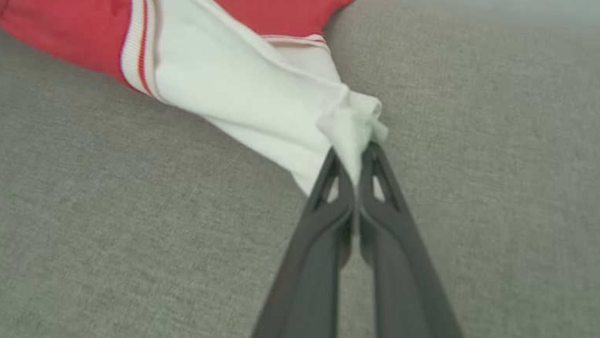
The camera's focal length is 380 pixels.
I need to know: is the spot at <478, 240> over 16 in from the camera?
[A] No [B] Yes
A
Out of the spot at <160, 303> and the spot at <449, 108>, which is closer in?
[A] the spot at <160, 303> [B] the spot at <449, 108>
A
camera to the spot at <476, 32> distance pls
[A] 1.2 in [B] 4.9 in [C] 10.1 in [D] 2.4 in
C
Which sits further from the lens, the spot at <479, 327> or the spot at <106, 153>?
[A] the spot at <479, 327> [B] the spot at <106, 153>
B
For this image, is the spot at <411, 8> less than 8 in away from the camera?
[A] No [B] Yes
A
